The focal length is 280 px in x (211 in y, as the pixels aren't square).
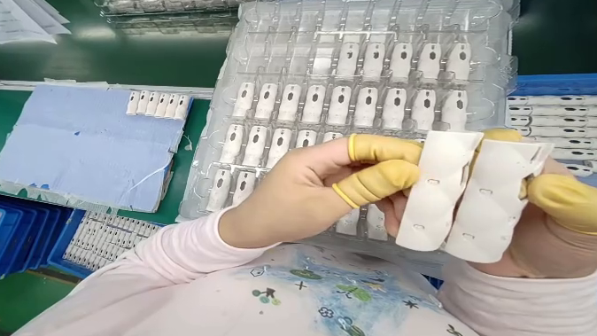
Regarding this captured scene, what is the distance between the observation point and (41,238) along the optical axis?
109.7 cm

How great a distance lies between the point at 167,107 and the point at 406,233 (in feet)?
2.014

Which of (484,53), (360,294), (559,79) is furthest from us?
(559,79)

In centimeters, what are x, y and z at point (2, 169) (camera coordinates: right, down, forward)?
(-80.4, 1.1, 58.7)

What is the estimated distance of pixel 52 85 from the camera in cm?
62.8

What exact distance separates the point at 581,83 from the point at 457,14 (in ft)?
1.171

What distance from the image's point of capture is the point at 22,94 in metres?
0.691

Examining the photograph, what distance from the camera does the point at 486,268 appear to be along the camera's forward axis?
8.61 inches

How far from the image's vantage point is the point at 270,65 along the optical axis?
419mm

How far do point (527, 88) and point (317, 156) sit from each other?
0.652 meters

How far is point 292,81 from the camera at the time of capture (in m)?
0.414

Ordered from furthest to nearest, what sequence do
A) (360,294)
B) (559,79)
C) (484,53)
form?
(559,79) > (484,53) > (360,294)

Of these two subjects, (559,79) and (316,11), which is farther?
(559,79)

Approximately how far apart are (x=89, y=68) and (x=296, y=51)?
5.426 ft

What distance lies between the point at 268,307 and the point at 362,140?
0.535 ft

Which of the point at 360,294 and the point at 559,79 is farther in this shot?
the point at 559,79

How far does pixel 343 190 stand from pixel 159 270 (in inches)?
8.90

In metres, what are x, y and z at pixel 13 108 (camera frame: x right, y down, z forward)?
(-0.897, -0.251, 0.677)

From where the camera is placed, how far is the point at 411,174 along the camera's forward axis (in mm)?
147

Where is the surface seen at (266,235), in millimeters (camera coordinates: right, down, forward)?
(-21, 54, 174)

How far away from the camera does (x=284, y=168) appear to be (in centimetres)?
16.6

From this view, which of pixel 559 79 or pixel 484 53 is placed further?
pixel 559 79

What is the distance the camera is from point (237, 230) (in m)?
0.186
